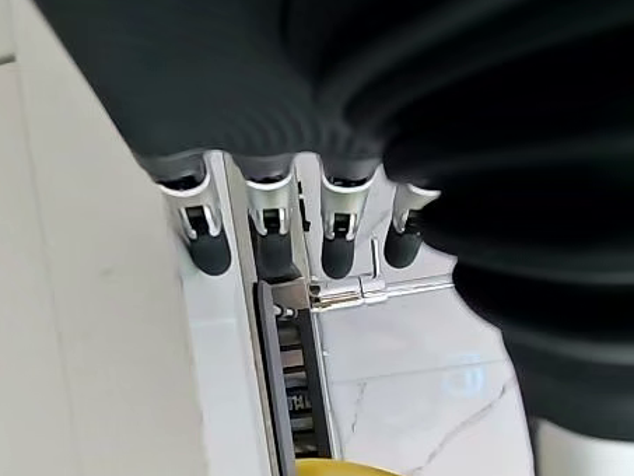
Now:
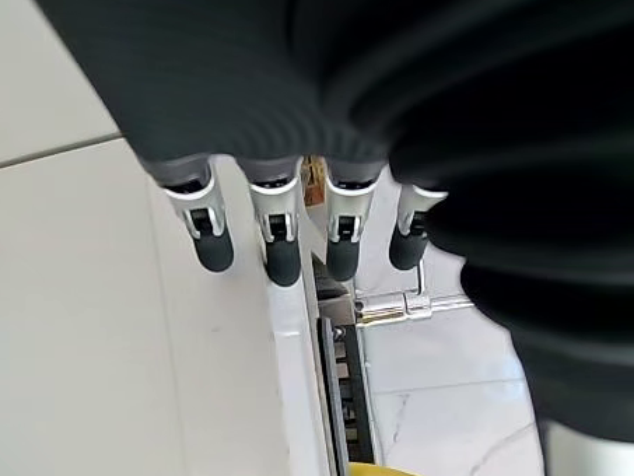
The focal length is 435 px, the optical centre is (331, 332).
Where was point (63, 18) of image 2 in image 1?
on the gripper
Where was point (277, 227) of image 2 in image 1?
moved
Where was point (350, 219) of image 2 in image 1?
on the gripper
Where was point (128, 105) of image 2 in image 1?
on the gripper
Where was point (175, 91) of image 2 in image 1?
on the gripper
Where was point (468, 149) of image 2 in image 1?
on the gripper
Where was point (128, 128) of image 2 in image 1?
on the gripper
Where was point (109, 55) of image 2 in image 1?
on the gripper
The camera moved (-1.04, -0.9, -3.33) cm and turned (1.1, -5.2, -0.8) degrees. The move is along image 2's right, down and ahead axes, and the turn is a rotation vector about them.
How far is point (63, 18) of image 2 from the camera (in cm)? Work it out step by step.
Same point in image 1: it moves with the camera, so can't triangulate
Estimated depth ≈ 6.0 cm
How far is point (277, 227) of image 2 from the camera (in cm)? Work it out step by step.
Same point in image 1: it moved, so can't triangulate
Estimated depth ≈ 15.9 cm
